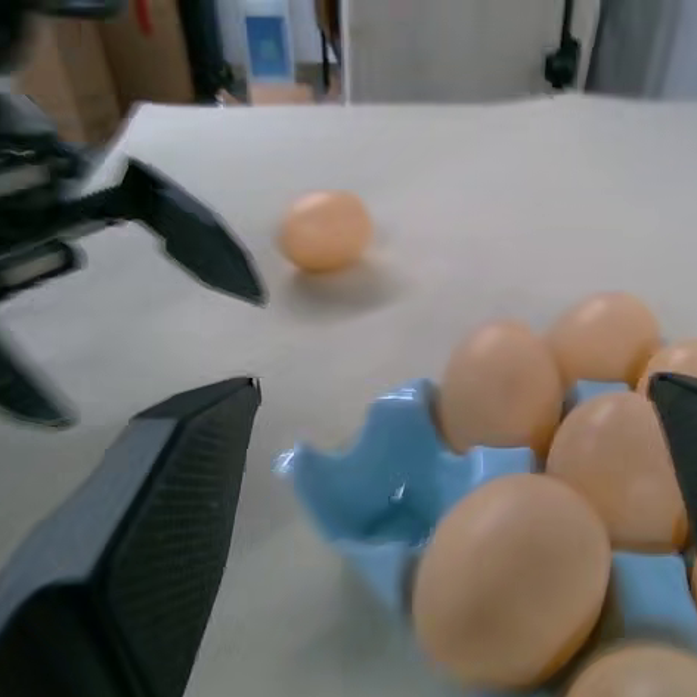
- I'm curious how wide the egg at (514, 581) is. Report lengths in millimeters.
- It's about 42 millimeters across.
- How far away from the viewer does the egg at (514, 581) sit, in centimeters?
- 12.9 centimeters or so.
